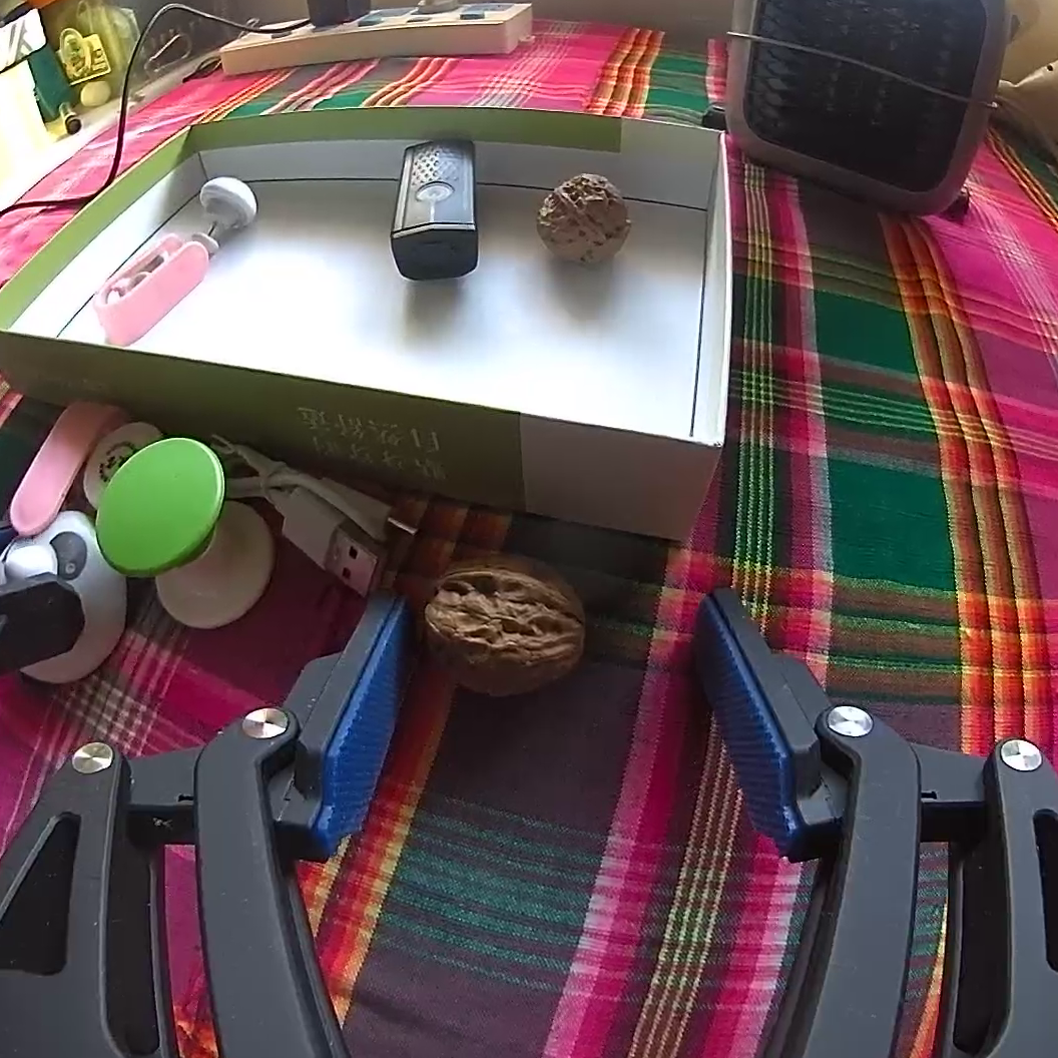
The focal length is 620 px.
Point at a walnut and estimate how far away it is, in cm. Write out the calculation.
Pixel: (506, 626)
Opposite edges: (425, 625), (584, 625)
Size in pixels = 584 - 425 = 159 px
Physical size ≈ 2.8 cm
Depth = focal length · physical size / size in pixels = 620 · 2.8 / 159 = 10.9 cm
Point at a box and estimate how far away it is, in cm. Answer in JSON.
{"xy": [534, 383], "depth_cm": 16.4}
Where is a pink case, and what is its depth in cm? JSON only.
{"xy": [172, 265], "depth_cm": 18.4}
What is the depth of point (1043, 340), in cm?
18.6
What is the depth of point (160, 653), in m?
0.117
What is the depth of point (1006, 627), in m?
0.118
